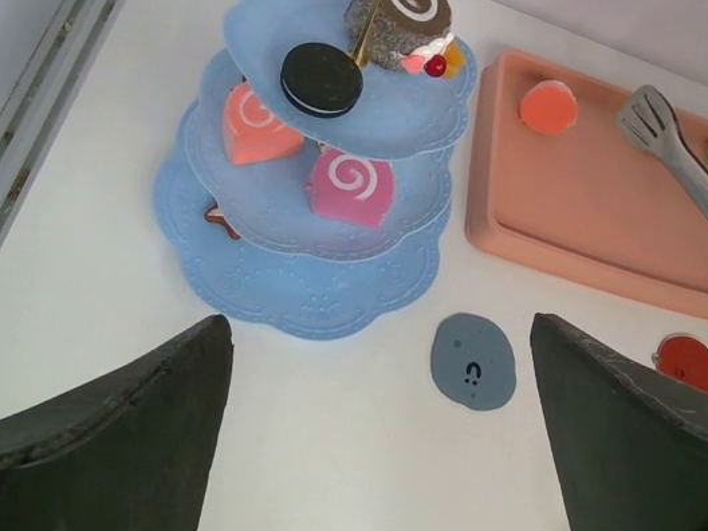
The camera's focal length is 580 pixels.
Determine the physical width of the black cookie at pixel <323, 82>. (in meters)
about 0.045 m
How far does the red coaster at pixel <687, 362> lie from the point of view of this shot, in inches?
about 23.1 in
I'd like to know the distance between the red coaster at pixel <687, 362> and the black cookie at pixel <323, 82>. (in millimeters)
about 480 mm
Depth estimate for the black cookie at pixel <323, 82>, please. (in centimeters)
about 32.0 cm
